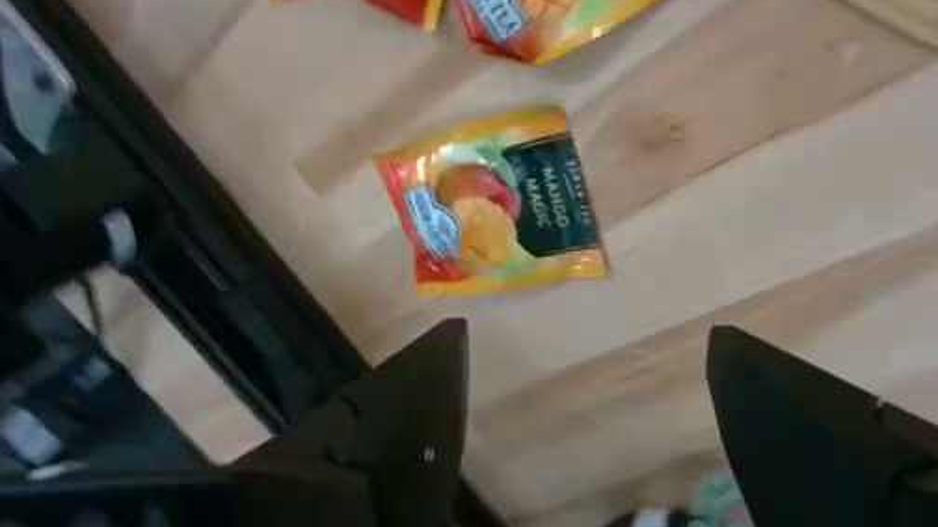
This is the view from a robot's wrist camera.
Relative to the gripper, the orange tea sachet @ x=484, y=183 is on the left.
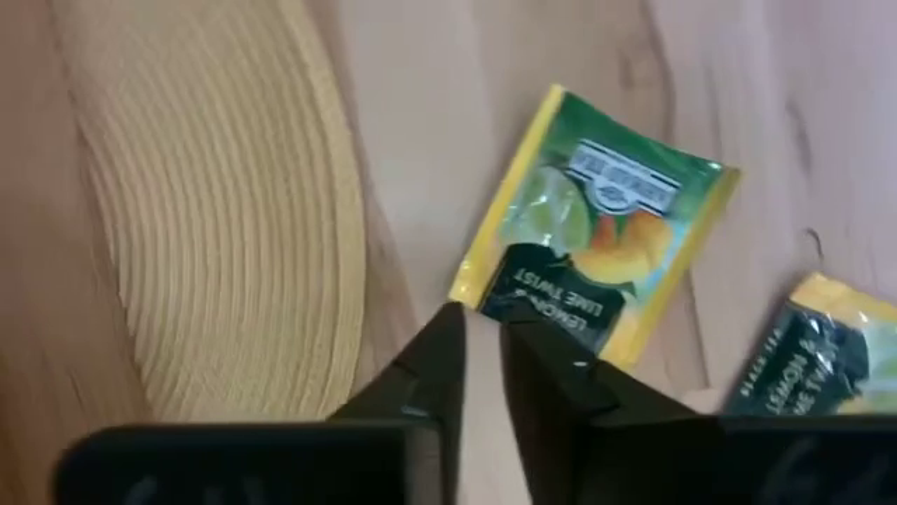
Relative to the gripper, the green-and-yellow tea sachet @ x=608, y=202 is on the right.
